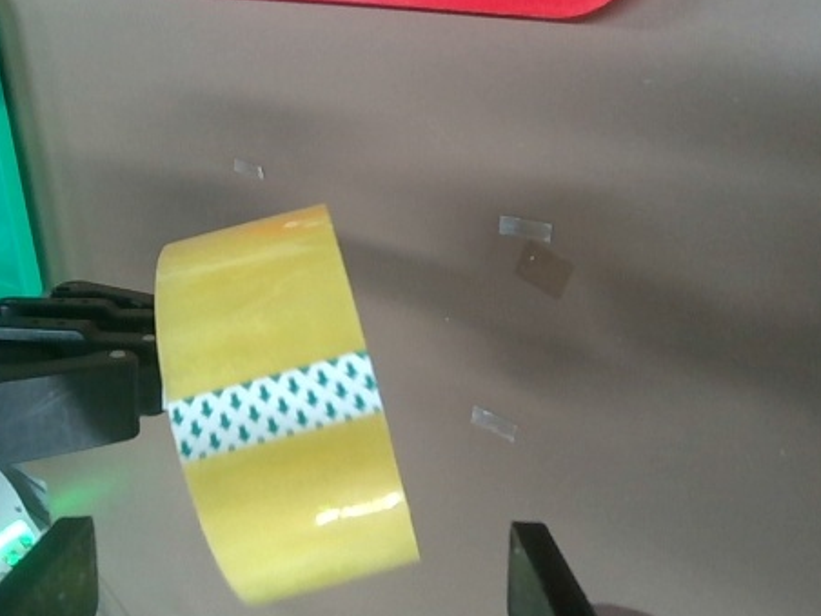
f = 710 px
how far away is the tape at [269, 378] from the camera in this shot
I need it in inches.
Roughly 7.6 in.
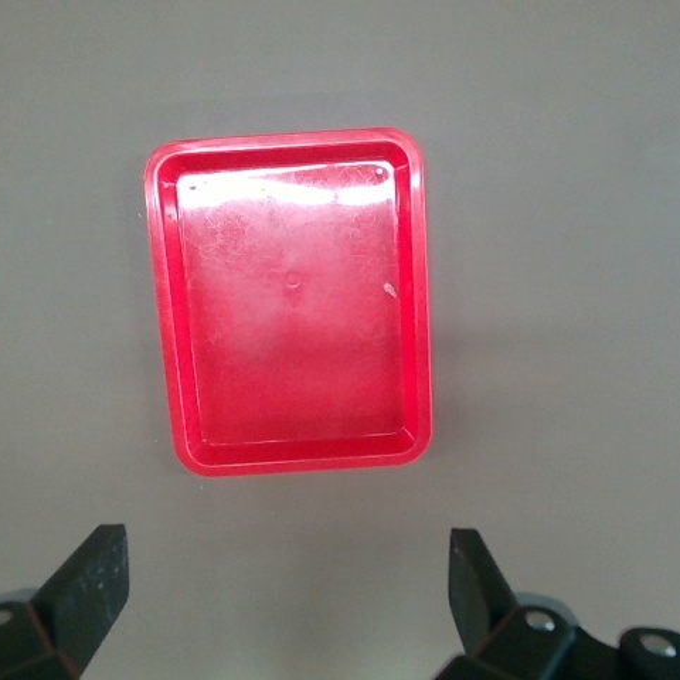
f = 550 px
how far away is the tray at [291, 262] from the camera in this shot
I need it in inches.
Roughly 21.9 in.
